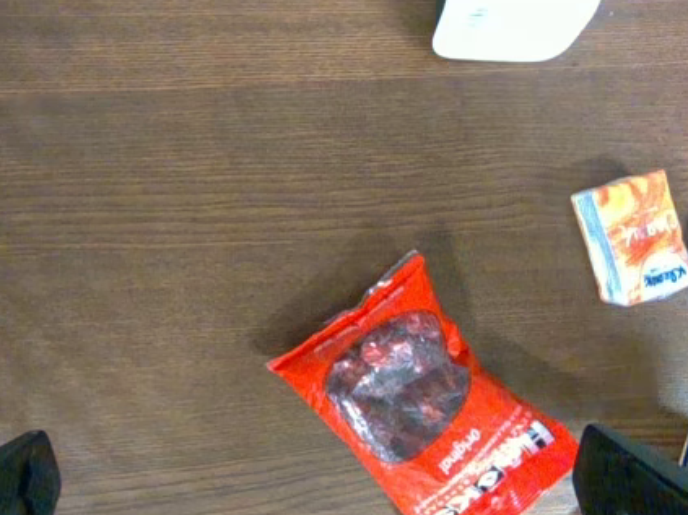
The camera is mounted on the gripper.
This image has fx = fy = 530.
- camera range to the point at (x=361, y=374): 31 cm
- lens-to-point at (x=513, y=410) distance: 31 cm
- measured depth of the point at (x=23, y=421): 32 cm
